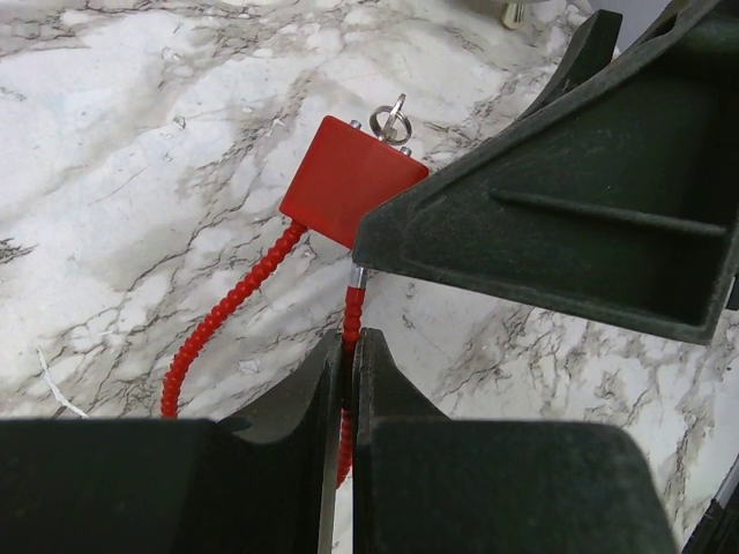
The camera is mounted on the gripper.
Estimate the camera's range to pixel (82, 335). Roughly is fine. Answer: 0.21 metres
Would you say pixel (588, 134) is behind pixel (315, 242), depth-wise, from the camera's view? Answer: no
How far from the camera would you say pixel (486, 260) is? Roughly is fine. Answer: 0.11 metres
Quick one: depth of pixel (285, 105)? Roughly is fine. Answer: 0.29 metres
Is pixel (320, 261) set back farther from the camera than pixel (679, 210)? Answer: yes
Estimate, in the real 3D scene, the distance from pixel (320, 261) to pixel (315, 242). Roughly is fine. Answer: 0.01 metres
